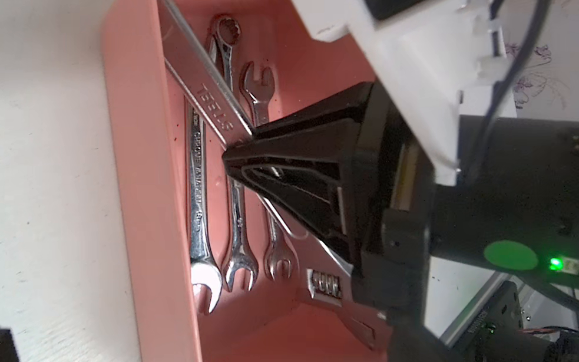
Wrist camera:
What is the depth value of point [300, 354] in cm? No need to be exact.
28 centimeters.
Please estimate how far the long silver wrench at [206, 89] lies from the box at [129, 160]. I need it in cm. No need to be exact.
5 centimeters.
i need the depth for the long silver wrench at [206, 89]
I need it in cm. No need to be exact.
20 centimeters.
Straight-line distance, point [28, 124] to point [237, 22] in cm? No need to be exact.
15 centimeters.
